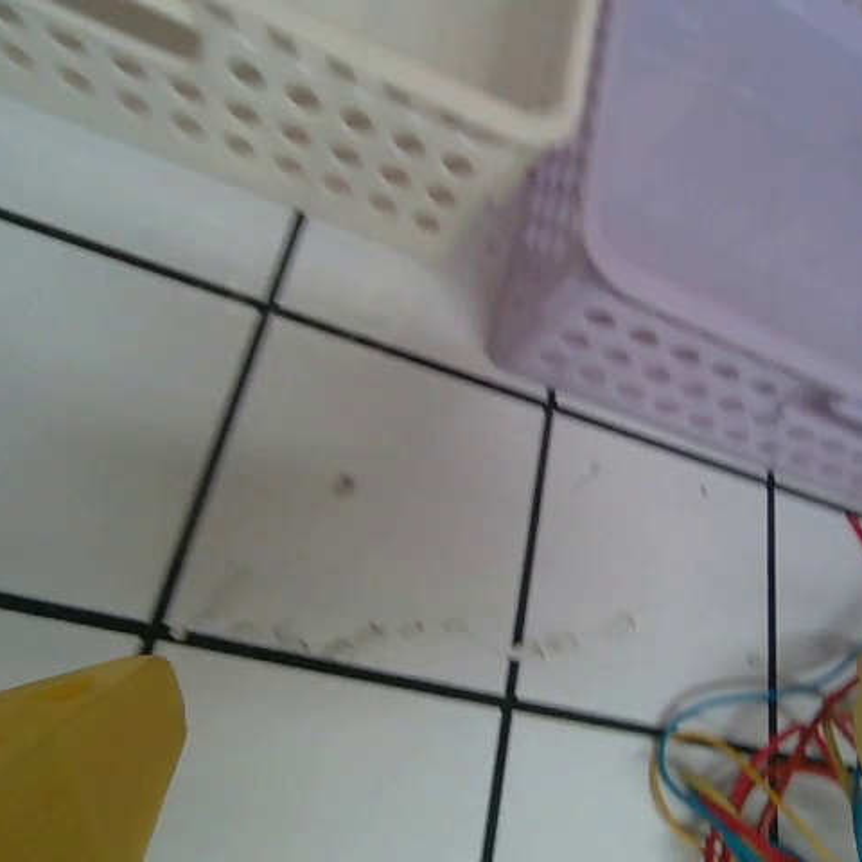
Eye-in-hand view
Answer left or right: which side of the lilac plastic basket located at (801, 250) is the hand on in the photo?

Left

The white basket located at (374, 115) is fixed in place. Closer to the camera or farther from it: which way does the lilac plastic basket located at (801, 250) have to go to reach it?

Closer

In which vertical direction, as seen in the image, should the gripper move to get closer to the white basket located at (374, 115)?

Up

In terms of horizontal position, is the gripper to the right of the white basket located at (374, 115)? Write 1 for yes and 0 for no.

1

